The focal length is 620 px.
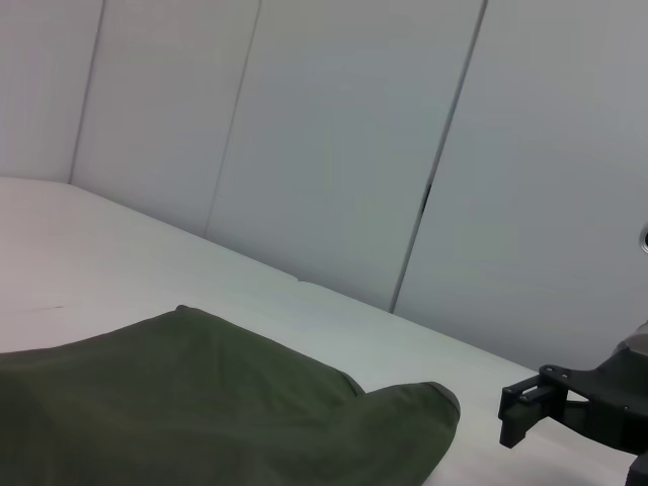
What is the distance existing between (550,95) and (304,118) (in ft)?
1.22

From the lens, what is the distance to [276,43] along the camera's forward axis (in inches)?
40.09

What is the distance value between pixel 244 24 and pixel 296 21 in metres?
0.10

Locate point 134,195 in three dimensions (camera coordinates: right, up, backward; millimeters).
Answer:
(-343, 97, -1162)

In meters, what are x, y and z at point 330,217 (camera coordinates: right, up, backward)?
(0.021, 0.048, -0.982)

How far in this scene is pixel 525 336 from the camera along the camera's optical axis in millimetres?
851

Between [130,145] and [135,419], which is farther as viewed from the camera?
[130,145]

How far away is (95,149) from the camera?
1193 millimetres

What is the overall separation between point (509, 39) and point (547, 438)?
0.54 metres

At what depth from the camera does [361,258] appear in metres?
0.96

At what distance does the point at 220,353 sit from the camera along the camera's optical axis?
1.398ft

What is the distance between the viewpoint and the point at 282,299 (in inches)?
32.46

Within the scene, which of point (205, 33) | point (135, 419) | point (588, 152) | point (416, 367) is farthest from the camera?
point (205, 33)

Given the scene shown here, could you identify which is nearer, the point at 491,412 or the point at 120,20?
the point at 491,412

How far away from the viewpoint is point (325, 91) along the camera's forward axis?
980mm

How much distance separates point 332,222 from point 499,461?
53.6 centimetres

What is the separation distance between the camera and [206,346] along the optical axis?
1.405 ft

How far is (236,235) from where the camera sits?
1.07 m

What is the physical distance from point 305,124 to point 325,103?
0.05 meters

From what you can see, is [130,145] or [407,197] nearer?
[407,197]

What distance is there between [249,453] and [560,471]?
314mm

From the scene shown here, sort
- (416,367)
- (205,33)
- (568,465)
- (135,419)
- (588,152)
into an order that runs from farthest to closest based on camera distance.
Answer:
(205,33) → (588,152) → (416,367) → (568,465) → (135,419)

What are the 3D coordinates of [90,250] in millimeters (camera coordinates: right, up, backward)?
(-292, -4, -800)
